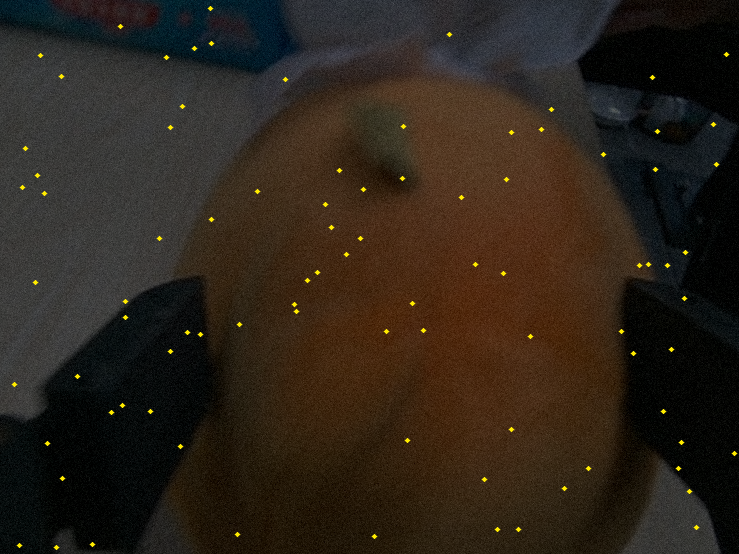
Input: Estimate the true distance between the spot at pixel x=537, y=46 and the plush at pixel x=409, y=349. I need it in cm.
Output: About 9.1 centimetres
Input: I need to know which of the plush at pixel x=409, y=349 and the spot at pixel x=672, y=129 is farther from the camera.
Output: The spot at pixel x=672, y=129
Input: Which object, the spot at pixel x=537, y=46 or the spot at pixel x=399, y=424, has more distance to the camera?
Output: The spot at pixel x=537, y=46
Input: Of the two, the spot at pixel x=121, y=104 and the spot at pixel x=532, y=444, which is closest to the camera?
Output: The spot at pixel x=532, y=444
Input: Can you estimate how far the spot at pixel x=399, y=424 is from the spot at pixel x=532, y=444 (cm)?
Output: About 1.9 centimetres
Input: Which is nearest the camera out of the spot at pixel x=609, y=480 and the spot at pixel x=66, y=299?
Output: The spot at pixel x=609, y=480
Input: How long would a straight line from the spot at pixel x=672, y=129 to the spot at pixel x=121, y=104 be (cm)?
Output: About 161.5 centimetres
